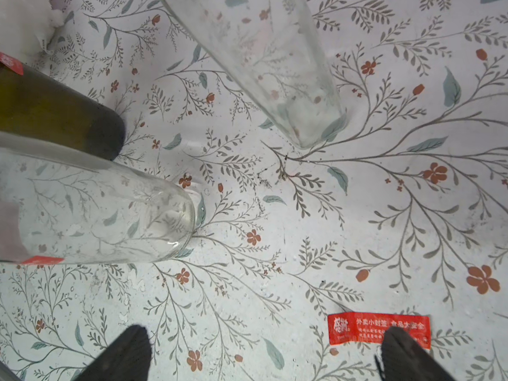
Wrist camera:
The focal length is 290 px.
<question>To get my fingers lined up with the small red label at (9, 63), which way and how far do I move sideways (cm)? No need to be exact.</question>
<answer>25 to the left</answer>
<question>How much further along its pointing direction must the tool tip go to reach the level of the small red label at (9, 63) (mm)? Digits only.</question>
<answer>228</answer>
